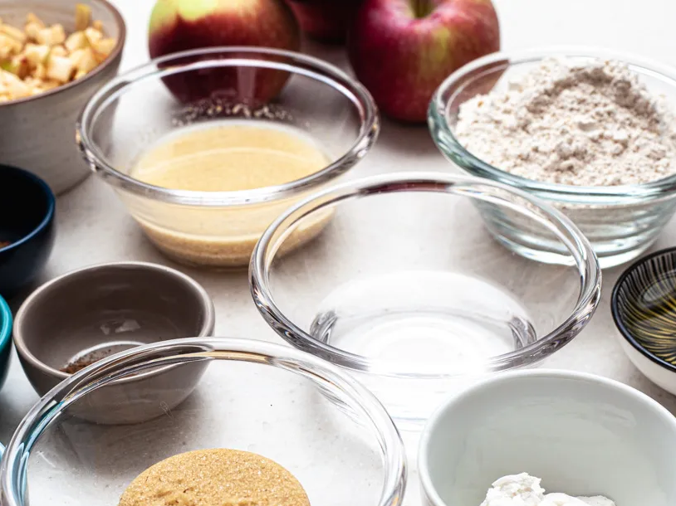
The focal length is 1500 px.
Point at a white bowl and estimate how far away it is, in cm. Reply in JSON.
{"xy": [565, 462], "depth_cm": 53.0}
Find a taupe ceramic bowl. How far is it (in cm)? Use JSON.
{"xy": [114, 330], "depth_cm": 62.3}
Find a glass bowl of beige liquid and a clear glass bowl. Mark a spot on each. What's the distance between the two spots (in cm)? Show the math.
Glass bowl of beige liquid: pixel (224, 146), depth ≈ 69.8 cm
Clear glass bowl: pixel (422, 285), depth ≈ 63.8 cm
Offset in the image plane ≈ 11.0 cm
Depth offset = 69.8 - 63.8 = 6.0 cm
Total distance = √(offset in the image plane² + depth offset²) = √(11.0² + 6.0²) = 12.5 cm
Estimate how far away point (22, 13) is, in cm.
74.8
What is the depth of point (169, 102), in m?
0.72
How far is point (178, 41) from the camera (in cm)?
72.8
